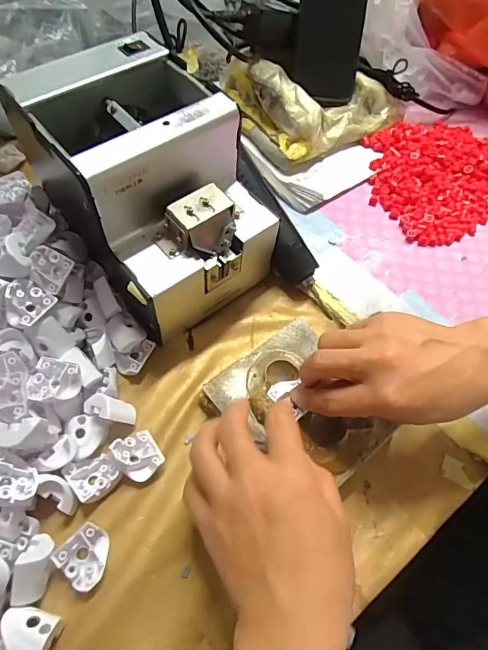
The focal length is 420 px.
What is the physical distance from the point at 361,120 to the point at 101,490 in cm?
48.3

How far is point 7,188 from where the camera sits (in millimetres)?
382

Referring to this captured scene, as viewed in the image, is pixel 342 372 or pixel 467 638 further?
pixel 467 638

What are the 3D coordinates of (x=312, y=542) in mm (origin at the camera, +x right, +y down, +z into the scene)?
(32, 104, 200)

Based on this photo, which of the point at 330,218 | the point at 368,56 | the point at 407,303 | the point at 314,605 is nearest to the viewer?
the point at 314,605

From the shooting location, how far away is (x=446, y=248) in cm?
43.3

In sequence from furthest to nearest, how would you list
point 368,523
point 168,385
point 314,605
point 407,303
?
1. point 407,303
2. point 168,385
3. point 368,523
4. point 314,605

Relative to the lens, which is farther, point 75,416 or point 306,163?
point 306,163

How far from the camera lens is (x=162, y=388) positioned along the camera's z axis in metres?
0.339

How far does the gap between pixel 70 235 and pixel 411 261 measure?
323 millimetres

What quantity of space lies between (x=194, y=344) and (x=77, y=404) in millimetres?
104

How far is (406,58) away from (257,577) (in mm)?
573

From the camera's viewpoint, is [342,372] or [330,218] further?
[330,218]

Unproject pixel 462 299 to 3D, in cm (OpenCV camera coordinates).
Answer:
(20.9, -2.4, 40.4)

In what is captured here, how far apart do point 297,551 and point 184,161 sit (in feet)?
0.873

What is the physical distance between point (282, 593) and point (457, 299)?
320 mm

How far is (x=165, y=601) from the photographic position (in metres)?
0.268

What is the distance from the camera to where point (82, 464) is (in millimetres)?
302

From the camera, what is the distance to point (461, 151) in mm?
494

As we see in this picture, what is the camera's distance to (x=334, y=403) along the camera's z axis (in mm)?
269

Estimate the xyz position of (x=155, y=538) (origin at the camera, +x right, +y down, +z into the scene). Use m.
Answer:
(-0.060, 0.145, 0.284)

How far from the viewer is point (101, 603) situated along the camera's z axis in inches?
10.42

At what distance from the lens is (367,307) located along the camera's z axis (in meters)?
0.387
